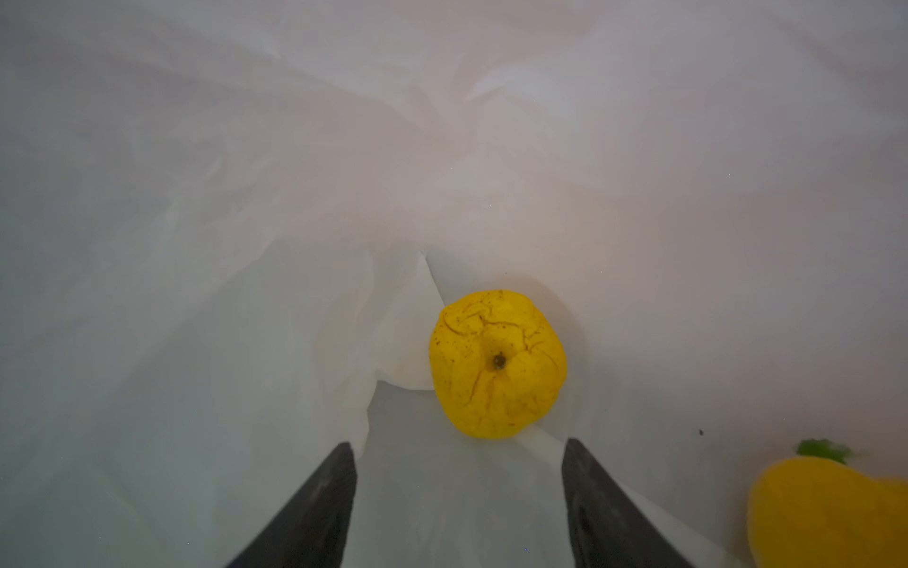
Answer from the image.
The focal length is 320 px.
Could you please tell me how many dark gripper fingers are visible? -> There are two dark gripper fingers visible.
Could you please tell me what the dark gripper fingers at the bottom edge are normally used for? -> Grasping and holding objects
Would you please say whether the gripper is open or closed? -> The gripper is open.
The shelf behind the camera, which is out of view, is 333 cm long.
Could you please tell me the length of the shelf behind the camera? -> 333 cm
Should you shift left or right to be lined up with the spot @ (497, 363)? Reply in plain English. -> It's right for the spot @ (497, 363).
